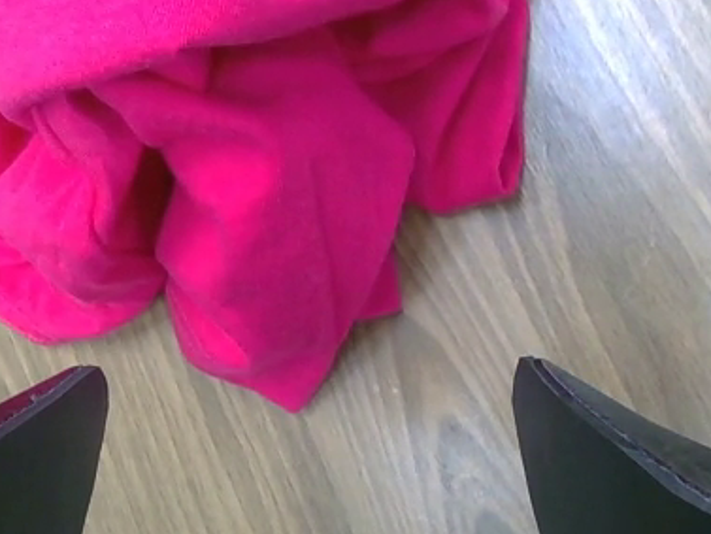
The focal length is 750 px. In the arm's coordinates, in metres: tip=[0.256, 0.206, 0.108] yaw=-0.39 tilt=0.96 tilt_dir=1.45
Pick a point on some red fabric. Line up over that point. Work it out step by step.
Red fabric: pixel (189, 51)
Going straight down, the gripper lands at: (416, 354)
Error right in the picture ≈ -0.020 m
Error up in the picture ≈ 0.066 m
Picture right, in the arm's axes = (cos(yaw), sin(yaw)) = (cos(-0.39), sin(-0.39)) = (0.925, -0.380)
Picture up, in the arm's axes = (-sin(yaw), cos(yaw)) = (0.380, 0.925)
Move = error right * picture right + error up * picture up = -0.020 * (0.925, -0.380) + 0.066 * (0.380, 0.925) = (0.007, 0.069) m
Target = tip + move = (0.256, 0.206) + (0.007, 0.069) = (0.263, 0.275) m
Distance to move = sqrt(0.007^2 + 0.069^2) = 0.069 m
Lined up to begin with (within 0.02 m)? 0.069 >= 0.02, so no
